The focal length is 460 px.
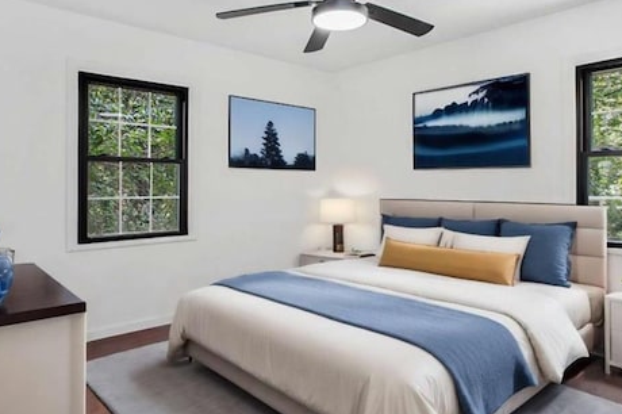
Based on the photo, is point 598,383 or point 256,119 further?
point 256,119

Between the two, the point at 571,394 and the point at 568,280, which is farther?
the point at 568,280

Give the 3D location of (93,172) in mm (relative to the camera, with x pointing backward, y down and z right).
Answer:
(-3893, -294, -1809)

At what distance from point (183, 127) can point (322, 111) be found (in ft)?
5.89

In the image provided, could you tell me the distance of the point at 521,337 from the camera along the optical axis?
7.83 feet

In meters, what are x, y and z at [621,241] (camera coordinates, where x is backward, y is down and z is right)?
(-3.38, 0.26, 2.35)

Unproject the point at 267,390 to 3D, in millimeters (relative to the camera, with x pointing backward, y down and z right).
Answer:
(-2575, 1001, -237)

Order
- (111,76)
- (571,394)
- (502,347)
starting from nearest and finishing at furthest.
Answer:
(502,347)
(571,394)
(111,76)

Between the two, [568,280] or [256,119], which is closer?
[568,280]

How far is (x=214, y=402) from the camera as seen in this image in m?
2.74

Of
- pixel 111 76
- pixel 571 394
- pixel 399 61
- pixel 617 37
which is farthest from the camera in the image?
pixel 399 61

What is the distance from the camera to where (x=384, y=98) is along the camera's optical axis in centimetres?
498

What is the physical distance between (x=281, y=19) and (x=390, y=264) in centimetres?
223

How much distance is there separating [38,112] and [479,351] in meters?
3.45

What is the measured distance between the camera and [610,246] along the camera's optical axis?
3386 millimetres

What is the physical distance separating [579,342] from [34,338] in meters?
2.77

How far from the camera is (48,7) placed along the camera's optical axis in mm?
3507

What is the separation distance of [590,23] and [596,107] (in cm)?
65

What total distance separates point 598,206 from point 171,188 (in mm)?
3642

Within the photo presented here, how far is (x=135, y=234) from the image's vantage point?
4.13 meters

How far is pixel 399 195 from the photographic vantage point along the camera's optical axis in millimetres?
4868

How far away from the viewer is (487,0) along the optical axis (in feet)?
10.8

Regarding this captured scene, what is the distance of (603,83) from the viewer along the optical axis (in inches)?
136
